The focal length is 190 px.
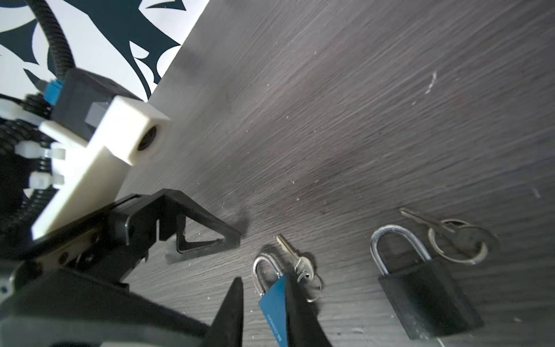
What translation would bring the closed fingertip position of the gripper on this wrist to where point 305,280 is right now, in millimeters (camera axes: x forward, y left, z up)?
(56, -32, -26)

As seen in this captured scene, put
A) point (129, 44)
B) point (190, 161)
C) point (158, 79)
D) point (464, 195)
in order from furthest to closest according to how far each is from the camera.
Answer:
point (158, 79) > point (129, 44) > point (190, 161) > point (464, 195)

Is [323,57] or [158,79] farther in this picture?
[158,79]

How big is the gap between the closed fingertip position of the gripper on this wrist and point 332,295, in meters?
0.069

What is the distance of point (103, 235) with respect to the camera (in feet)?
0.419

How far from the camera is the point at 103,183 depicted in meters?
0.120

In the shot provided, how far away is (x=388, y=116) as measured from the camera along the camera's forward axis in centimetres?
12.7

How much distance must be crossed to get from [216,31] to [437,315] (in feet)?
1.201

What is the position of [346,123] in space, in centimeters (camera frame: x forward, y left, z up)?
(14.5, -6.1, 3.7)

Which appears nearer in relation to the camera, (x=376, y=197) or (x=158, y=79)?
(x=376, y=197)

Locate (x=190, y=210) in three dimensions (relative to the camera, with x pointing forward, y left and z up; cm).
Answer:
(17.2, 6.6, -2.8)

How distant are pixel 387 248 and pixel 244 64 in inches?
8.97

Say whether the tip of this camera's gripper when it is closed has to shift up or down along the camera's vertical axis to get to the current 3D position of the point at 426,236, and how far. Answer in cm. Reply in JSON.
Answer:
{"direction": "up", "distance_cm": 1.9}

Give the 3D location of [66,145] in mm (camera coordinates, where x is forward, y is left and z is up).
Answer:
(103, 105, 15)

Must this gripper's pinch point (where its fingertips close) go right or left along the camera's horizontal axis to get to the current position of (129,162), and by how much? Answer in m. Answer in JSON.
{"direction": "left", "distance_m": 0.074}

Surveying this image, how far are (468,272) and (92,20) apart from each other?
572mm

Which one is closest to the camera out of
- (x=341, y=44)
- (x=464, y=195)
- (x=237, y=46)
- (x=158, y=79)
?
(x=464, y=195)

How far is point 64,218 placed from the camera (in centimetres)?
10.9

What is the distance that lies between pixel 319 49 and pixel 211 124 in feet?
0.528

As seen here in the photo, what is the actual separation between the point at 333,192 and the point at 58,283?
0.506 feet

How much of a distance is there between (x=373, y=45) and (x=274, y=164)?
113mm

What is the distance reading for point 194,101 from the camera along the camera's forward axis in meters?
0.307

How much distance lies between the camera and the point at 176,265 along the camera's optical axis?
27.9 centimetres

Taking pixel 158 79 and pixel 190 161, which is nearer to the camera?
pixel 190 161

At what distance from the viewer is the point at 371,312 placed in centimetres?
12.0

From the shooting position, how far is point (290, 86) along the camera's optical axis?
18.5 centimetres

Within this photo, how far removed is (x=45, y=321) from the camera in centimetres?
6.9
